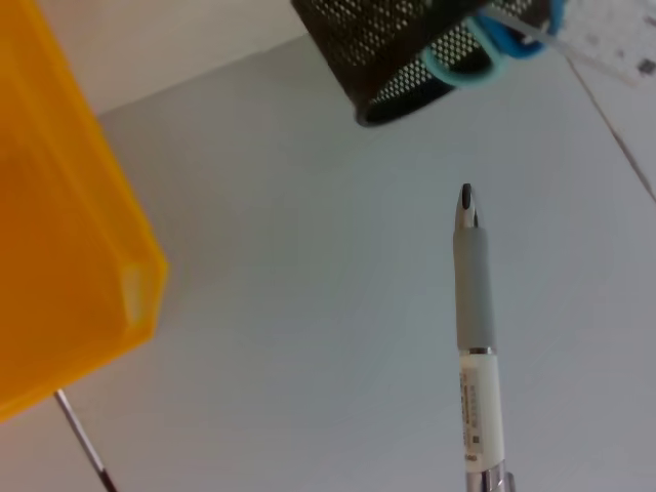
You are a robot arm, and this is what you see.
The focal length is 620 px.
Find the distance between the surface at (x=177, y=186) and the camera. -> Around 35.3 centimeters.
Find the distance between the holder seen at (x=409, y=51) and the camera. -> Around 17.2 centimeters.
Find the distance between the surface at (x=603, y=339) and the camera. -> Around 40.6 centimeters.
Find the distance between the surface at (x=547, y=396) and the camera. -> Around 38.3 centimeters.
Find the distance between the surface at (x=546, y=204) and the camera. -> Around 42.3 centimeters.
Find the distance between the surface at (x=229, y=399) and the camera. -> Around 32.8 centimeters.
